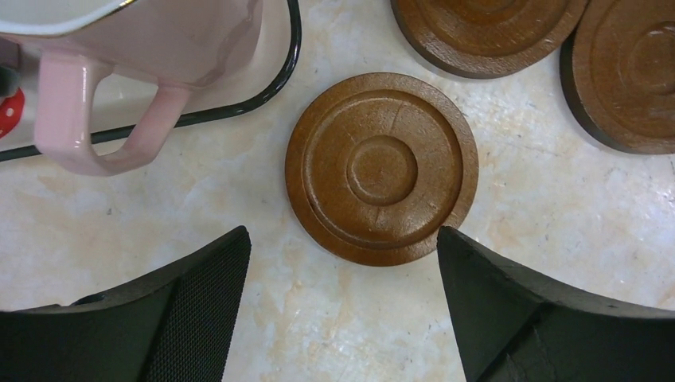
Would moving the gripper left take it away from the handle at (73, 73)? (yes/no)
No
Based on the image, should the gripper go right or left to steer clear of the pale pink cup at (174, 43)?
Right
